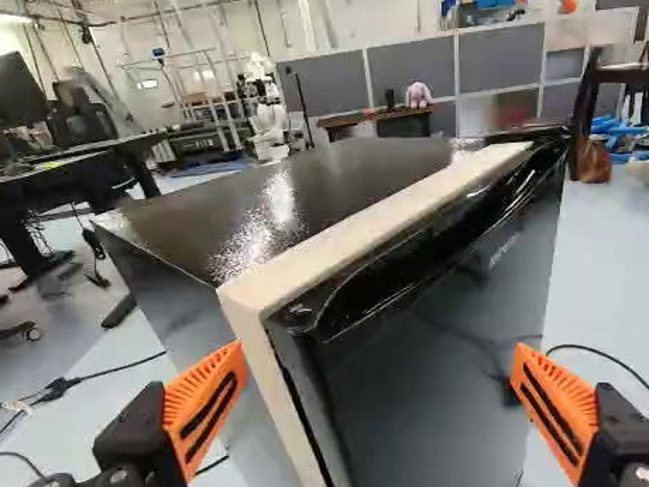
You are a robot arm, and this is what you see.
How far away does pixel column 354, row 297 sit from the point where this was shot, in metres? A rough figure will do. 0.19 metres
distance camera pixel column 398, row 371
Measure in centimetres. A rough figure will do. 22 centimetres
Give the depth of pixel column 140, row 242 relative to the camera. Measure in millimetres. 331 millimetres
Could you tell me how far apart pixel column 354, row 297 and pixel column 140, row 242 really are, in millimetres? 229 millimetres
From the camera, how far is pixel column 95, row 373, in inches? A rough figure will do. 59 inches
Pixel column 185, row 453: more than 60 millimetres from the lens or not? yes
